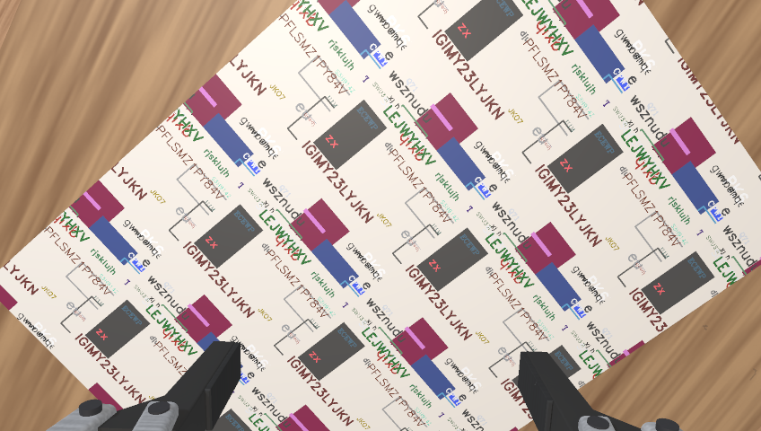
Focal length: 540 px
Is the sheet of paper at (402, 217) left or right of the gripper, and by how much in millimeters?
right: 9 mm
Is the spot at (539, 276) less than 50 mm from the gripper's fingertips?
no
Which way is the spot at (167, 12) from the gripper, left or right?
left
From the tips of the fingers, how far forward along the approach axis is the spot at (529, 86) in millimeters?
80 mm
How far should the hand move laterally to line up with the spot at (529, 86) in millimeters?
right: 60 mm
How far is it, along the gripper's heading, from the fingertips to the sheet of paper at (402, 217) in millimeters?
81 mm
